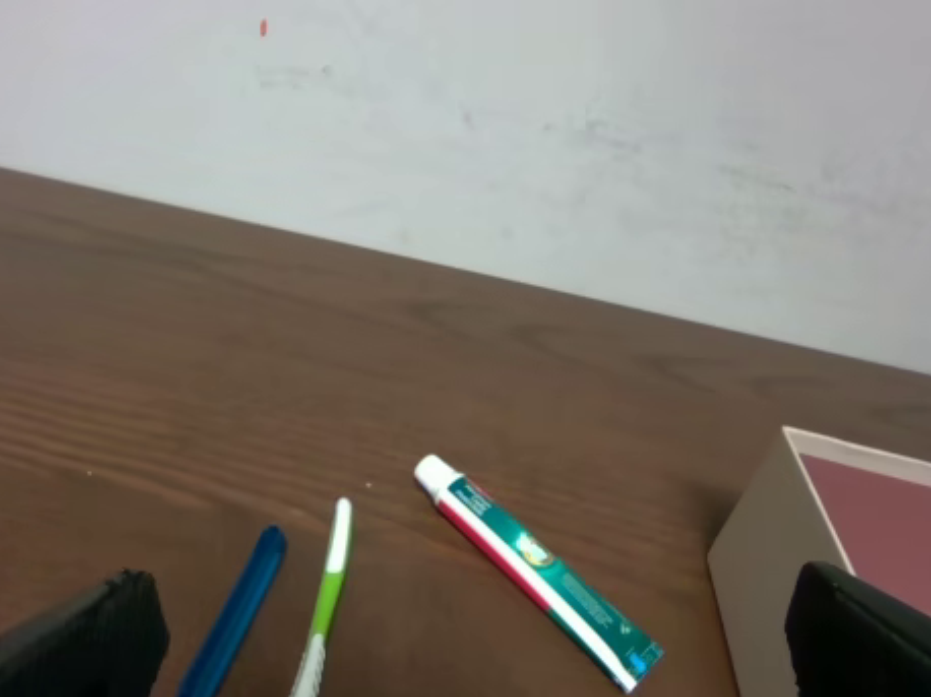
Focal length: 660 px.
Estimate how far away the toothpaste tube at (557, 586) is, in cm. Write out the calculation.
Physical size ≈ 14.4 cm
Opposite edges: (426, 458), (645, 672)
Size in pixels = √((645 - 426)² + (672 - 458)²) = 306 px
Depth = focal length × physical size / size in pixels = 660 × 14.4 / 306 = 31.1 cm
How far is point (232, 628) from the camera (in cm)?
25.6
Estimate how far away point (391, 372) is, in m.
0.45
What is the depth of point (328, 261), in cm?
57.4
